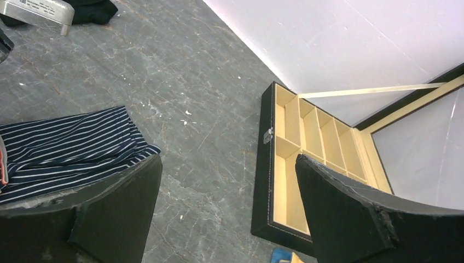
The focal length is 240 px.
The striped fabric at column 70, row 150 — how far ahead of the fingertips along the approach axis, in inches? Close to 2.9 in.
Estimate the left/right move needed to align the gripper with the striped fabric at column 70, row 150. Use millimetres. Something like 185 mm left.
